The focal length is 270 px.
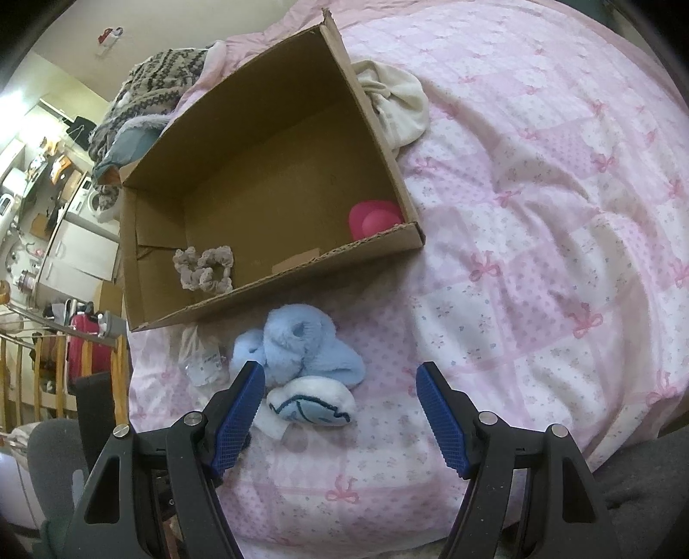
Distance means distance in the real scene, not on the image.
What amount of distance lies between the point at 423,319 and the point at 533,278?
0.277 feet

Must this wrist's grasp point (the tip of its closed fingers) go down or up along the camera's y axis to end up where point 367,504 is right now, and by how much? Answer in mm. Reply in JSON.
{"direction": "down", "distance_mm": 96}

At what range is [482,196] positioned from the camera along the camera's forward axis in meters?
0.20

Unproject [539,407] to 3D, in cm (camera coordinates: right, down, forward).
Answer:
(12.3, 6.9, 12.1)

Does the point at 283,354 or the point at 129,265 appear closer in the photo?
the point at 283,354

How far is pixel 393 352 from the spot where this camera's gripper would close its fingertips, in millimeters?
58

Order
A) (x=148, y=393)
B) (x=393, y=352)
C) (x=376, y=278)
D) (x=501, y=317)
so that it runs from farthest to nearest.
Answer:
1. (x=148, y=393)
2. (x=376, y=278)
3. (x=393, y=352)
4. (x=501, y=317)

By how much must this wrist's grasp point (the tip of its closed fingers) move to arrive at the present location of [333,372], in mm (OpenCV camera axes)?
(-7, 11, 34)

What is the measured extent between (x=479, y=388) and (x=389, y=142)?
221 mm

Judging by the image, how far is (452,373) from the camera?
150 millimetres

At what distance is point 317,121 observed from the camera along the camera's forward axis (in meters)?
0.23

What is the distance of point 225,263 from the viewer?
270 mm

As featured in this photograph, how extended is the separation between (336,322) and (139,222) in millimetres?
264

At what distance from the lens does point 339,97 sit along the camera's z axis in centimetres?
21.0

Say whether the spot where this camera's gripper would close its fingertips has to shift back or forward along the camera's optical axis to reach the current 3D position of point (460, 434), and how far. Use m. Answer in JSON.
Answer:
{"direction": "back", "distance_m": 0.061}

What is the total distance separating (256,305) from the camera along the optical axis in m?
0.25

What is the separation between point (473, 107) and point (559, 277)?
0.671ft

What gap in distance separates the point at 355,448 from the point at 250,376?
10.4 cm

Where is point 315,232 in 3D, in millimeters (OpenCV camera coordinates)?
(-24, -59, 234)

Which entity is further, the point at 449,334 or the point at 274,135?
the point at 274,135

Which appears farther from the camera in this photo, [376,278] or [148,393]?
[148,393]

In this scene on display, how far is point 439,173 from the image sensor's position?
0.711 feet

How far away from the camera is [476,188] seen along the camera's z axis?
0.20 m

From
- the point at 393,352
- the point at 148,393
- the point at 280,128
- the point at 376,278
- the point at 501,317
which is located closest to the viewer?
the point at 501,317

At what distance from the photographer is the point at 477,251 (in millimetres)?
169

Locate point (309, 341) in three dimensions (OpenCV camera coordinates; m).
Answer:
(-0.019, 0.026, 0.157)
